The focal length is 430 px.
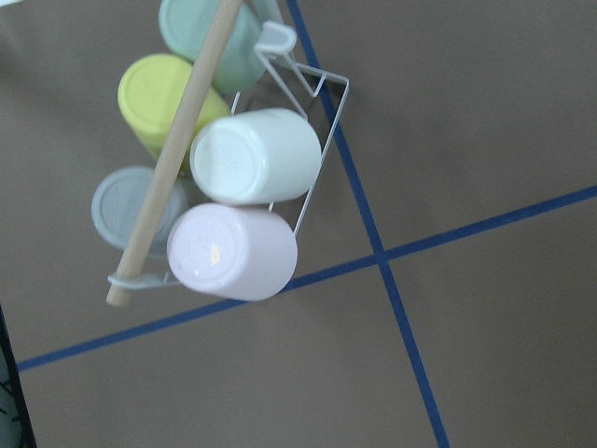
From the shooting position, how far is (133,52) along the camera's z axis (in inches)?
18.17

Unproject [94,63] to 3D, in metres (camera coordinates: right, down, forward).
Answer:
(-0.220, -0.175, 0.467)

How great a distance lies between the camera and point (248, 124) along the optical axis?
0.275 meters

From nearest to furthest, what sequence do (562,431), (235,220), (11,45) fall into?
(235,220) < (562,431) < (11,45)

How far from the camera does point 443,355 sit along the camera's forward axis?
0.403 meters

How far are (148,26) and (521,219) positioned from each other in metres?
0.424

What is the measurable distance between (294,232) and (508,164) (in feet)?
0.692

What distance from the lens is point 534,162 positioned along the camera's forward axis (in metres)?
0.402

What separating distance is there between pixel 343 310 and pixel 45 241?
0.323 meters

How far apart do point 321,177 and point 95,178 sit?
0.239 metres

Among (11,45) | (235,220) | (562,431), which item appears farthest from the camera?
(11,45)

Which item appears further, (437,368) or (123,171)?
(437,368)

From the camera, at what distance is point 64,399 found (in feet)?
1.471

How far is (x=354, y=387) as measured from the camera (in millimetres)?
411

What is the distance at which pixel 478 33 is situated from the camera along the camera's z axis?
0.416 m

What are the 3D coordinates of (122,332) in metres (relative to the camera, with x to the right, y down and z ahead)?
(-0.181, 0.109, 0.445)

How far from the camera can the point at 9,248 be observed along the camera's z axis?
1.530 ft

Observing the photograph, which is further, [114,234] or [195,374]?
[195,374]

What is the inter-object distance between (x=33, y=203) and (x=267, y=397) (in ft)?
1.055

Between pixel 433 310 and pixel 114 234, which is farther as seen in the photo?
pixel 433 310

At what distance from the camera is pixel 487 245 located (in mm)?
403

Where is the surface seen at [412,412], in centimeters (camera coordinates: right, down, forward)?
(10.6, 17.2, 40.3)
